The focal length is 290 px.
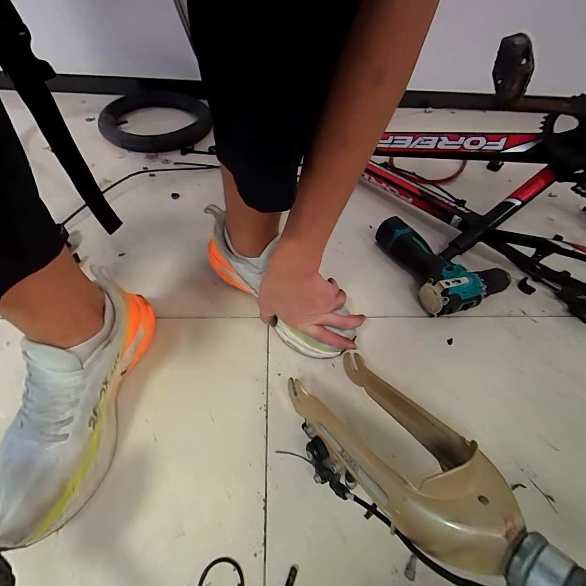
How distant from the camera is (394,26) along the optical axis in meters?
0.187

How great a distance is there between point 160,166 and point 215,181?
0.521 feet

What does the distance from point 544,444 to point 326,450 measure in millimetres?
296

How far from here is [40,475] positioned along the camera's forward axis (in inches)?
10.99

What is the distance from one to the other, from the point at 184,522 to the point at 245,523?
0.065 metres

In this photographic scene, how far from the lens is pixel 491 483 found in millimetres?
224

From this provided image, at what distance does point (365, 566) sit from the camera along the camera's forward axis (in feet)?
0.983

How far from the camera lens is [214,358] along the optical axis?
421 millimetres

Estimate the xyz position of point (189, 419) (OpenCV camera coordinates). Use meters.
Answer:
(-0.130, 0.160, 0.371)

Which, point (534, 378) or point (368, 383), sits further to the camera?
point (534, 378)

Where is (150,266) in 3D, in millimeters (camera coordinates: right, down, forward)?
(-251, -47, 518)

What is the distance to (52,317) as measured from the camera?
270 millimetres

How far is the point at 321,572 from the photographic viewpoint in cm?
29.4

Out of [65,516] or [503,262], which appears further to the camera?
[503,262]

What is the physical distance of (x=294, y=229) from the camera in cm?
29.0

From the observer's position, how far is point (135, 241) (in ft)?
1.779

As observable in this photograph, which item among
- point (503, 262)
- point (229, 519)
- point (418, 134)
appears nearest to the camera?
point (229, 519)

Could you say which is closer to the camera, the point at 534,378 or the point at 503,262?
the point at 534,378

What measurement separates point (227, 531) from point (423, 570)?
20.2cm

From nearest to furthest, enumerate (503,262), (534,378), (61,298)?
(61,298) < (534,378) < (503,262)

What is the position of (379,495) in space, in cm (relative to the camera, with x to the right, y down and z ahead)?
(7.0, 16.6, 24.0)

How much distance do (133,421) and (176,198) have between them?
44.4cm

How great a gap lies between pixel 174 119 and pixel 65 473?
829mm
